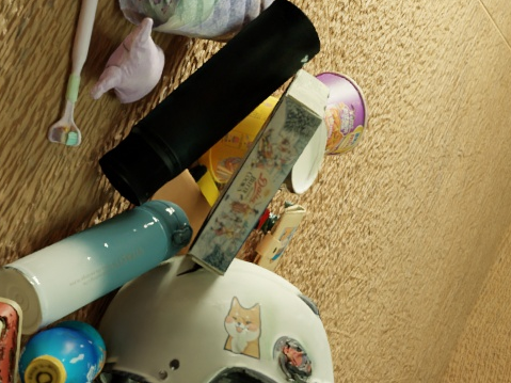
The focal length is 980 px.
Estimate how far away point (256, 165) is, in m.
0.961
